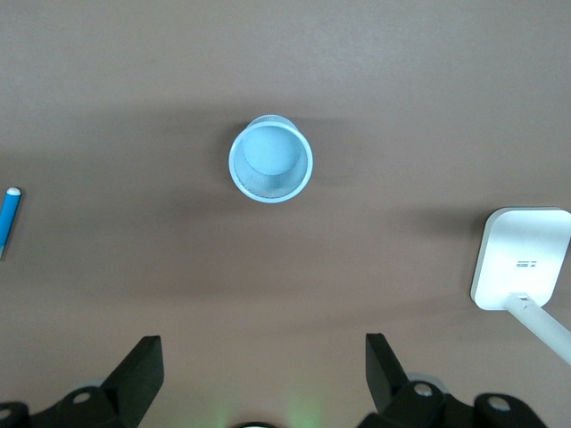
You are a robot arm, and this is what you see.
1. Does the photo show a blue cup?
yes
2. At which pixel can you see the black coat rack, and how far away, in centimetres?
not visible
